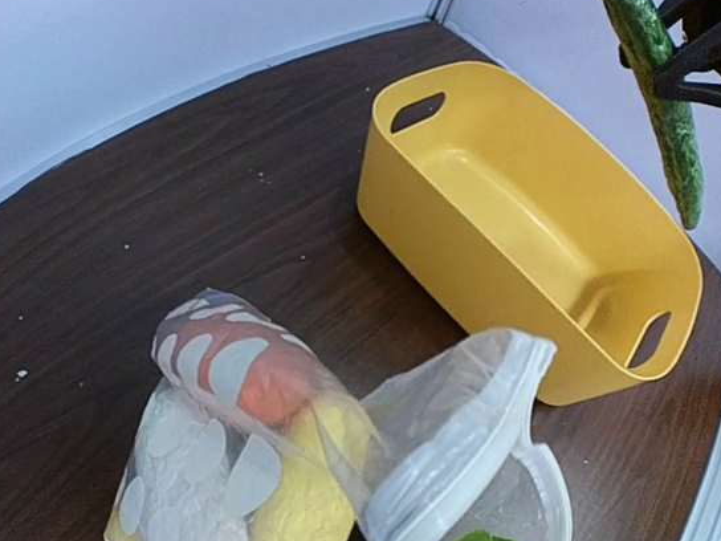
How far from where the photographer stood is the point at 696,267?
33.2 cm

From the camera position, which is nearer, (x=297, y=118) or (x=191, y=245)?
(x=191, y=245)

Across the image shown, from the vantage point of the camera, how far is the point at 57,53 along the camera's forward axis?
31.3cm

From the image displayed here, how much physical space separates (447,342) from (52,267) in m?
0.35

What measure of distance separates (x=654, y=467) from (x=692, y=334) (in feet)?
0.67

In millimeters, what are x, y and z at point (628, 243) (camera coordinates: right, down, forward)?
(277, -31, 404)

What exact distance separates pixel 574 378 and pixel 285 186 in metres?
0.30

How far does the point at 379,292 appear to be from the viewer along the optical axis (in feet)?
1.25

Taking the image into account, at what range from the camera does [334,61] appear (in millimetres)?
544

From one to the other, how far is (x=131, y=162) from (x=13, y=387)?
0.773 feet

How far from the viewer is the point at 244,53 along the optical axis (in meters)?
0.49

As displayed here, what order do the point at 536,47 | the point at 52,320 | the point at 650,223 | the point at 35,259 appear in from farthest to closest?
the point at 536,47 > the point at 650,223 > the point at 35,259 > the point at 52,320

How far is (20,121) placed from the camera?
0.33 metres

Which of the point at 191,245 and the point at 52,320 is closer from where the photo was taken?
the point at 52,320

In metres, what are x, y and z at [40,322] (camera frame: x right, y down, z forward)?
(-0.257, 0.039, 0.293)

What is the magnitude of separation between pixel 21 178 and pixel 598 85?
0.78 metres

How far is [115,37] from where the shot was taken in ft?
1.15

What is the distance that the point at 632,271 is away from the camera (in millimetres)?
407

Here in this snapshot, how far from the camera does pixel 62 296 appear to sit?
310 millimetres

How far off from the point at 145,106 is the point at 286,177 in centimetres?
19.3

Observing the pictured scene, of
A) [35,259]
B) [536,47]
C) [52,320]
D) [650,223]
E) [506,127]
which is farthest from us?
[536,47]

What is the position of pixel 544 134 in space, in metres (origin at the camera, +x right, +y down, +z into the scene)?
(0.189, -0.143, 0.422)

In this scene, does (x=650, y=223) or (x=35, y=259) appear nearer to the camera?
(x=35, y=259)
